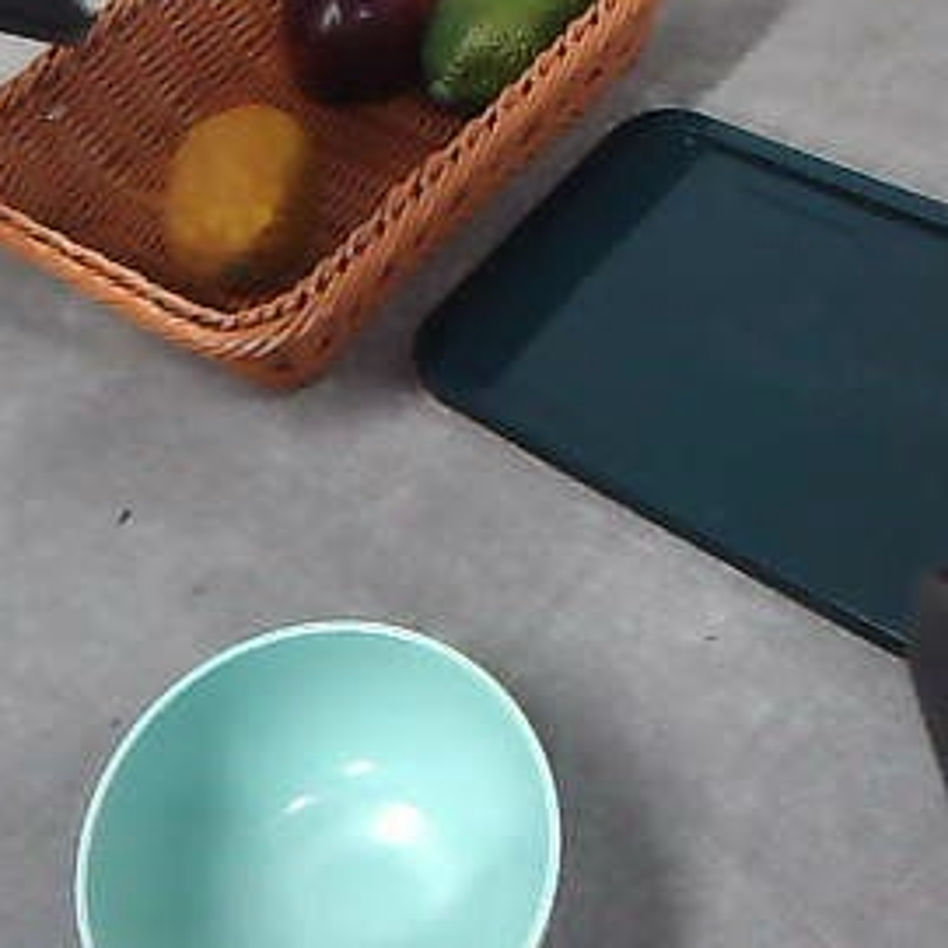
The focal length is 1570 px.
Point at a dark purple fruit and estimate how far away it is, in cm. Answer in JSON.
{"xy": [355, 22], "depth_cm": 61.0}
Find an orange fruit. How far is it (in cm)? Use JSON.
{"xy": [236, 197], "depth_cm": 55.2}
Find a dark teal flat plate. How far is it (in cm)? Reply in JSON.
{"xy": [900, 390], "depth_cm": 50.7}
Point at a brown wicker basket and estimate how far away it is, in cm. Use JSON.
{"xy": [134, 131], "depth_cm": 65.1}
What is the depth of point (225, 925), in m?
0.414
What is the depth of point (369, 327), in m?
0.575
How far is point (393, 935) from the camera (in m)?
0.411
